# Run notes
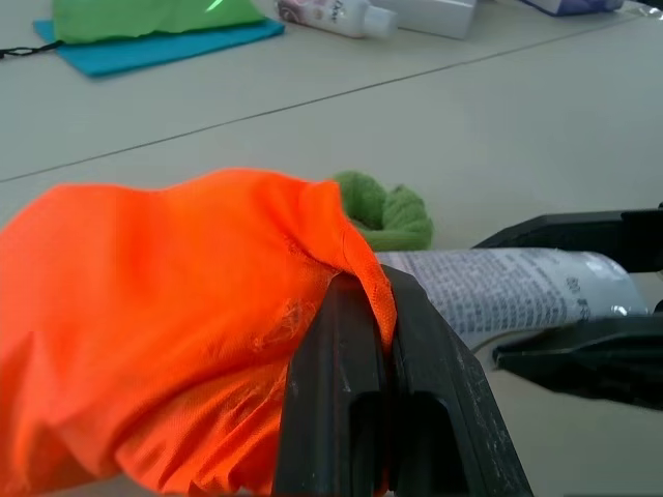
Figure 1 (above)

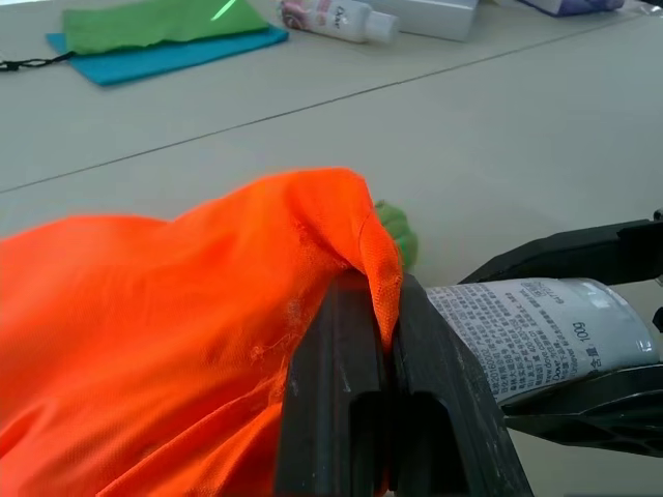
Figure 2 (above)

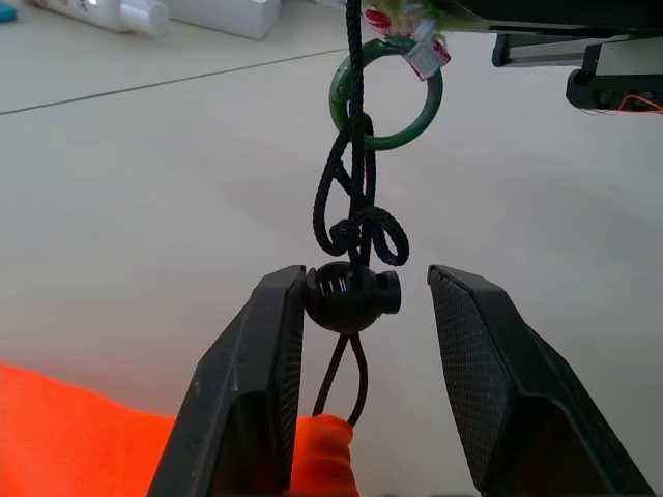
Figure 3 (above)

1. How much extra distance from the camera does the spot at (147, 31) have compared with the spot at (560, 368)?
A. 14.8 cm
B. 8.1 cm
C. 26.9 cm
C. 26.9 cm
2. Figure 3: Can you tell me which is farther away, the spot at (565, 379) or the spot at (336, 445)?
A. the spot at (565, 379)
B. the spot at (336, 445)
B. the spot at (336, 445)
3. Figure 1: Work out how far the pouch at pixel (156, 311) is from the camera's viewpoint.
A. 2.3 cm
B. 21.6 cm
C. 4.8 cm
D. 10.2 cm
D. 10.2 cm
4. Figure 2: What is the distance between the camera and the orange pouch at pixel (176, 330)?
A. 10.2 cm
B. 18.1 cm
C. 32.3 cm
A. 10.2 cm
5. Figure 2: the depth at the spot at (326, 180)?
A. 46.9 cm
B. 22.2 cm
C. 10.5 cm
C. 10.5 cm
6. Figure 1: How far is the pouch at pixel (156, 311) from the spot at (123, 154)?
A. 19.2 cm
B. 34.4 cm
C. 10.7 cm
A. 19.2 cm
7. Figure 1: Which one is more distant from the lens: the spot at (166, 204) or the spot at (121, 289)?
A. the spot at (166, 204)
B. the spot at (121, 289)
A. the spot at (166, 204)
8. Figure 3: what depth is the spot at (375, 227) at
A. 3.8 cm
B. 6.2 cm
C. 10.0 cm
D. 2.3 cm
C. 10.0 cm
